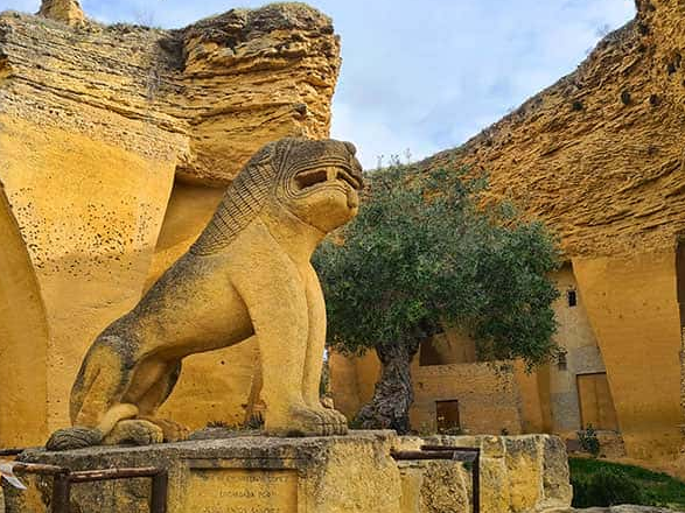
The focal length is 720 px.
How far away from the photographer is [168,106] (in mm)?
9597

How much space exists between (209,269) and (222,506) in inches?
56.8

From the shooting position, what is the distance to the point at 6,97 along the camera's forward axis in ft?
26.6

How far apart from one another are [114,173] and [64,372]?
2.52 meters

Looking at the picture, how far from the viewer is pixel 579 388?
17638 millimetres

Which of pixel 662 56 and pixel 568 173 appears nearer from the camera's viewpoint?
pixel 662 56

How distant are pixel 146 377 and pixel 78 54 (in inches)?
236

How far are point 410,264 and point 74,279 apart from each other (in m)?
5.06

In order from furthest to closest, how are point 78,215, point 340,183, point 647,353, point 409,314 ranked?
point 647,353
point 409,314
point 78,215
point 340,183

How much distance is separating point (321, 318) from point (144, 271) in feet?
17.4

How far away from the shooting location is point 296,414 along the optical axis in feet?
12.2

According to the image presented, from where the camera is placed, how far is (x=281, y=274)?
399cm

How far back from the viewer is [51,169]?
27.0 feet

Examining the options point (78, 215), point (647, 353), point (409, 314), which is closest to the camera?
point (78, 215)

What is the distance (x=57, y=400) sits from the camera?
304 inches

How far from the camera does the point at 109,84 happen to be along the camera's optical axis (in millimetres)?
9026

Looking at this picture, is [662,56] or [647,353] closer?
[662,56]

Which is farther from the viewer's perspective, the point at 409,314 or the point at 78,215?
the point at 409,314

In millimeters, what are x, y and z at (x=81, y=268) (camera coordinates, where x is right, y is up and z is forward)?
(-3042, -143, 8266)

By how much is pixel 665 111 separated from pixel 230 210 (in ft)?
41.3

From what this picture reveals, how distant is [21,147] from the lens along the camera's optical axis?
8067mm

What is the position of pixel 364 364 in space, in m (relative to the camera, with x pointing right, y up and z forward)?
(0.62, -3.05, 20.30)

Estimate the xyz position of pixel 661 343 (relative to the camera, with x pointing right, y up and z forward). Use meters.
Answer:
(6.54, -1.79, 14.88)
